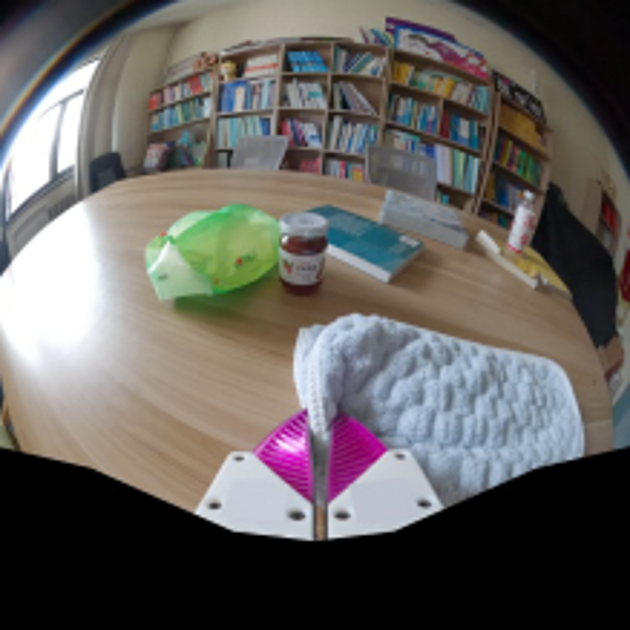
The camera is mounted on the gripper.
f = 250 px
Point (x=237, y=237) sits three hundred seven millimetres from the camera.
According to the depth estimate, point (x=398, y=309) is three hundred twenty millimetres from the camera.
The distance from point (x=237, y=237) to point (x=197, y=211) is three hundred fifty-three millimetres.
